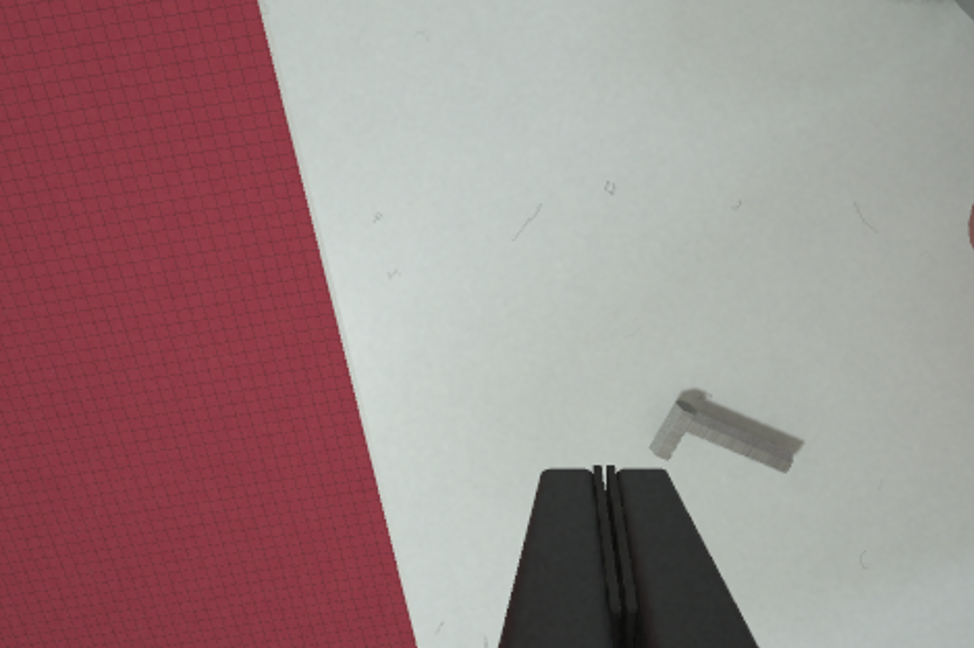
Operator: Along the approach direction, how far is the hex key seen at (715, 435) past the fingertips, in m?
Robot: 0.085 meters
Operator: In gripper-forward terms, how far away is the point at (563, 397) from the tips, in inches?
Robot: 3.6 inches
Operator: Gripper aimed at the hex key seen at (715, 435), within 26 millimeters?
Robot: No
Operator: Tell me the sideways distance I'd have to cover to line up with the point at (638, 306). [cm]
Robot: Right: 1.6 centimeters
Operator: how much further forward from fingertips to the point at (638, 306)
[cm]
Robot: 9.1 centimeters
